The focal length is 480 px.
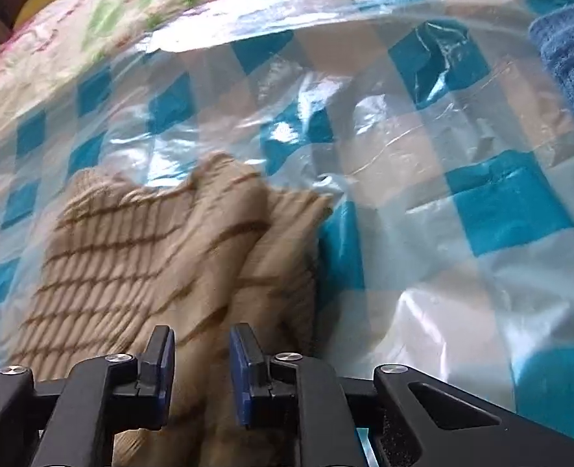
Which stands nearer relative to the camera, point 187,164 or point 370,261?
point 370,261

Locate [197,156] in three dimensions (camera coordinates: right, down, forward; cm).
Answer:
(-6.8, -5.9, 36.5)

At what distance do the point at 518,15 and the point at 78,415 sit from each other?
31.3 centimetres

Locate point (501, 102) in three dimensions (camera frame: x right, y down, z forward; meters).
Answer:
(0.123, -0.071, 0.246)

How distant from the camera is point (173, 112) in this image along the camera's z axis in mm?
415

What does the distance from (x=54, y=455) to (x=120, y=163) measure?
15.10 inches

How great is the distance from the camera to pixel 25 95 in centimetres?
72.3

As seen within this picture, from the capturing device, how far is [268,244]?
21.7 centimetres

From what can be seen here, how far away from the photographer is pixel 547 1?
253 mm

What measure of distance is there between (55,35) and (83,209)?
0.75 m

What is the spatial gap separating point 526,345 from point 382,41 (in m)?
0.22

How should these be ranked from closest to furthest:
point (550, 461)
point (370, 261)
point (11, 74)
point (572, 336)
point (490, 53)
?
point (550, 461), point (572, 336), point (370, 261), point (490, 53), point (11, 74)

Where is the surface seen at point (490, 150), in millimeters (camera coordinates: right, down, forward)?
(108, -42, 237)

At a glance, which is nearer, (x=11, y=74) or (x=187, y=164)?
(x=187, y=164)

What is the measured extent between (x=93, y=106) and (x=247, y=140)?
260mm

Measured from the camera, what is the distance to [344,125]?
299mm

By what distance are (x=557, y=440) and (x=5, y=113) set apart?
881 millimetres

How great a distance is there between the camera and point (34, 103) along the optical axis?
576mm

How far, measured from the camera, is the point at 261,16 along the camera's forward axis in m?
0.42

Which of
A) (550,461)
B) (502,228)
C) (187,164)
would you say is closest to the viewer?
(550,461)

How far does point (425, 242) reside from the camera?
22.6cm

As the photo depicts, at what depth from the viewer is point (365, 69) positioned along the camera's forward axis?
0.31 metres
